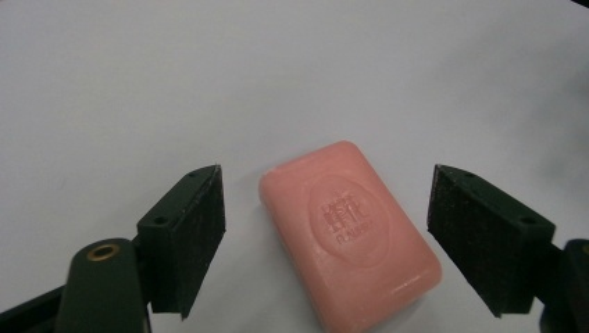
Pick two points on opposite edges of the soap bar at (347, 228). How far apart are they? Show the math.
Physical size ≈ 7.5 cm
Edge pixels: (310, 153), (391, 315)
Size in pixels = √((391 − 310)² + (315 − 153)²) = 181 px
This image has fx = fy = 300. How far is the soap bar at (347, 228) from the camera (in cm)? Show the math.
Distance from the camera = focal length × physical size ÷ size in pixels = 300 × 7.5 ÷ 181 = 12.4 cm
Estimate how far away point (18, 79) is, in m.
0.198
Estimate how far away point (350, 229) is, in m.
0.123
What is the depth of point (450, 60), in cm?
22.2
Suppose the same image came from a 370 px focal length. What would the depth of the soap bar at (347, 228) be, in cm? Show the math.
Distance from the camera = focal length × physical size ÷ size in pixels = 370 × 7.5 ÷ 181 = 15.3 cm
